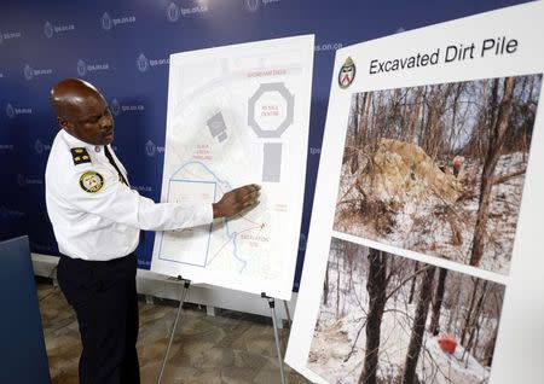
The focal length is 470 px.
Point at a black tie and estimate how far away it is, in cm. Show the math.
Location: (114, 164)
Endpoints: (104, 145), (127, 185)
Size in the image = sqrt((127 - 104)^2 + (185 - 145)^2) = 46 px
True size: about 24.8 cm
Depth = focal length * true size / size in the image = 470 * 24.8 / 46 = 253.4 cm
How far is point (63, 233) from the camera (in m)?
2.336
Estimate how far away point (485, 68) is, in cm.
139.8
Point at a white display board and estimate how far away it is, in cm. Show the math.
Location: (236, 151)
Endpoints: (229, 286), (250, 42)
Size in the image = sqrt((250 - 229)^2 + (286 - 42)^2) = 245 px
True size: about 121.0 cm
Depth = focal length * true size / size in the image = 470 * 121.0 / 245 = 232.1 cm
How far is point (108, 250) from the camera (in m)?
2.350
